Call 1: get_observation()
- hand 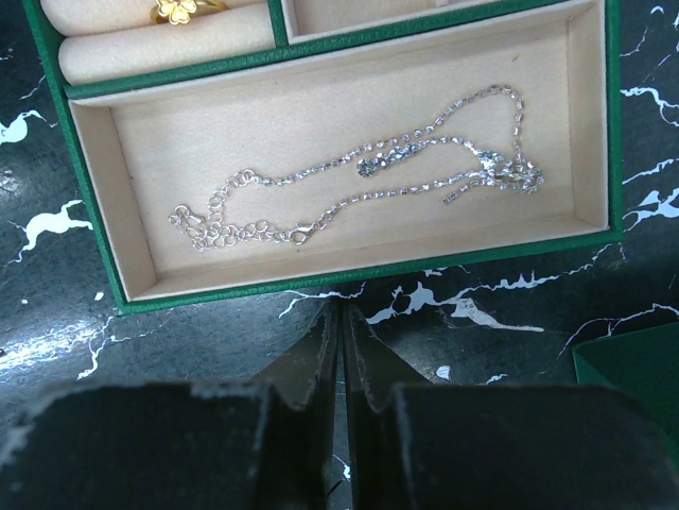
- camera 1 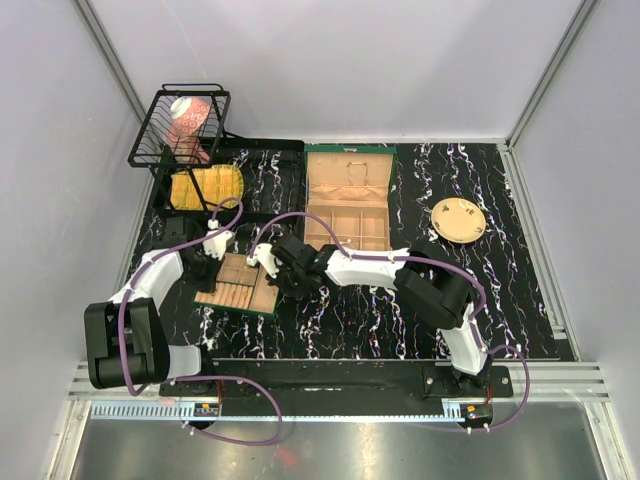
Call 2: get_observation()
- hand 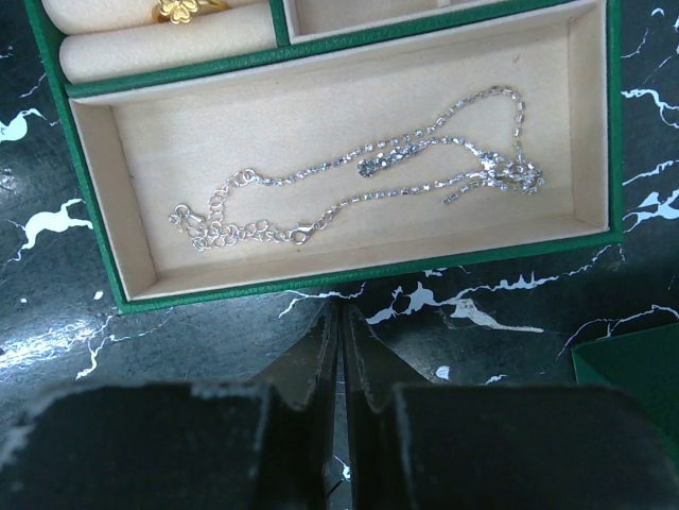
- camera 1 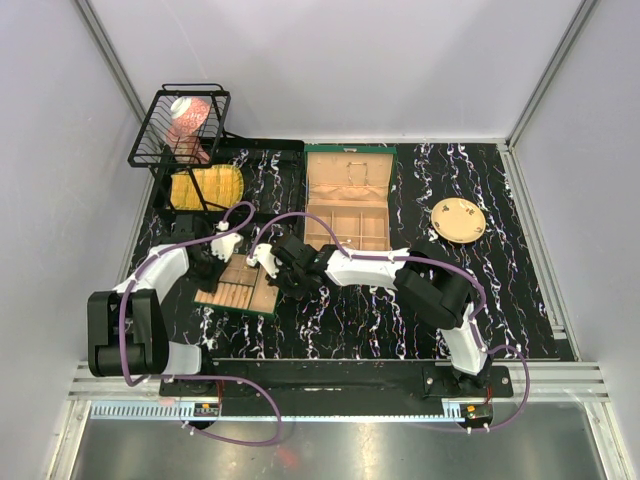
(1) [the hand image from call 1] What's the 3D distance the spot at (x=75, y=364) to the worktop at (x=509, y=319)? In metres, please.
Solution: Roughly 0.168 m
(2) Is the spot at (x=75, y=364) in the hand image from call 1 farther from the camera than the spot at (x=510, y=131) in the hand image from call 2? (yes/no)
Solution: Yes
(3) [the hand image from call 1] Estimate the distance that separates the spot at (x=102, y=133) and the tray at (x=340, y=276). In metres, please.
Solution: Roughly 0.087 m
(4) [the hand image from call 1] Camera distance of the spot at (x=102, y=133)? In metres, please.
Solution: Roughly 0.129 m
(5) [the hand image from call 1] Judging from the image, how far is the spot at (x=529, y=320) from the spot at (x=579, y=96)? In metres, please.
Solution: Roughly 0.076 m
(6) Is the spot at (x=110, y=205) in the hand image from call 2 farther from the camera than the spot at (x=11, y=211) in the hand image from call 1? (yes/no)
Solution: No
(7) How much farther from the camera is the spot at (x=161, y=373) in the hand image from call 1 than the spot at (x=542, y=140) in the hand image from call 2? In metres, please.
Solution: 0.028 m
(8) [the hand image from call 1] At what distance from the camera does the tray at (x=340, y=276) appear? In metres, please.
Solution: Roughly 0.128 m
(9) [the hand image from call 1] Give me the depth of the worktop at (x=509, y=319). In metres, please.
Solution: Roughly 0.150 m
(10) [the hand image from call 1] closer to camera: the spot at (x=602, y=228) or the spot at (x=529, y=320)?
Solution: The spot at (x=602, y=228)
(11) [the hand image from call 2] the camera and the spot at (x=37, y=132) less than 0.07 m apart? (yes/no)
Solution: No
